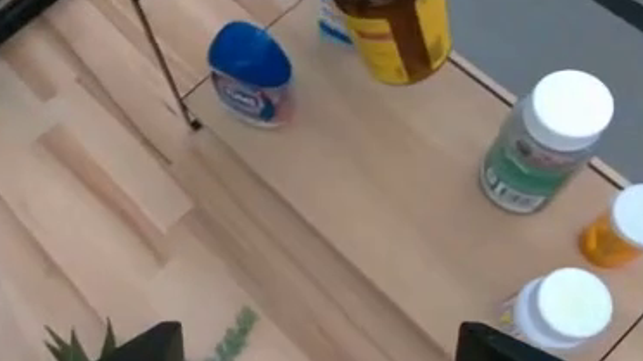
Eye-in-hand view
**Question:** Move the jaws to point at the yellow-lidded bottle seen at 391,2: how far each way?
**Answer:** Shift it 0.060 m right and 0.076 m up.

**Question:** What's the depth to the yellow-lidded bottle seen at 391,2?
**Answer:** The yellow-lidded bottle seen at 391,2 sits about 0.346 m away.

